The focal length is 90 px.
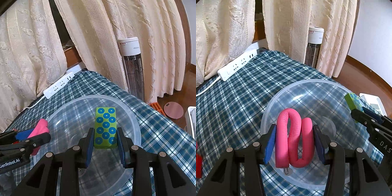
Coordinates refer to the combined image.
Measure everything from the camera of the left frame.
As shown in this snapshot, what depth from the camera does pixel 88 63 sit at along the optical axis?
0.513 m

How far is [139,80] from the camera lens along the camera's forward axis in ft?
1.899

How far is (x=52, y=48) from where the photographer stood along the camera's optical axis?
33.9 centimetres

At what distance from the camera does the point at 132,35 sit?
548 millimetres

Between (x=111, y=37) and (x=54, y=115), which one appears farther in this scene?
(x=111, y=37)

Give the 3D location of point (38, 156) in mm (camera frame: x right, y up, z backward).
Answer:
(-136, -124, -144)

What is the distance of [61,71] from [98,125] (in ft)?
1.276

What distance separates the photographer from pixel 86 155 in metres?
0.067

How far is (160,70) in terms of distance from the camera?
0.764 meters

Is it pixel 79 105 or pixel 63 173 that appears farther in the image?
pixel 79 105

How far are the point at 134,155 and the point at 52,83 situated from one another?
0.457 m

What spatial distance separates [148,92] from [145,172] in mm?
898

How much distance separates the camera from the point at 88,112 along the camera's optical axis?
23.3cm

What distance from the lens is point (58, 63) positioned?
1.260 feet

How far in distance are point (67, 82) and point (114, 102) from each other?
0.346m

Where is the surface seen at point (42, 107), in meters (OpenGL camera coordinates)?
(-0.266, -0.040, -0.380)

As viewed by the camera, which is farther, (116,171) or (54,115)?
(54,115)
